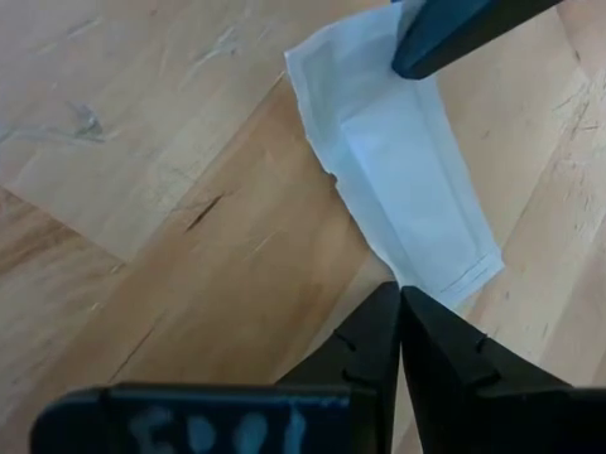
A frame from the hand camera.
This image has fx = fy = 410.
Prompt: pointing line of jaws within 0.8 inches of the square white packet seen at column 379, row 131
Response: No.

